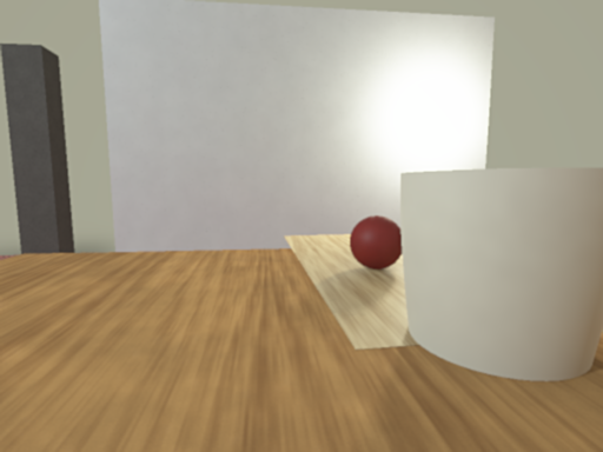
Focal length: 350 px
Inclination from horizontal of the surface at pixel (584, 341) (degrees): 83
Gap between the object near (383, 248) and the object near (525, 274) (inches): 4.2
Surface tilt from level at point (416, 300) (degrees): 83
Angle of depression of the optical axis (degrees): 7
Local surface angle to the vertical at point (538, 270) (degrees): 5
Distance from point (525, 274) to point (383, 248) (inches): 8.7
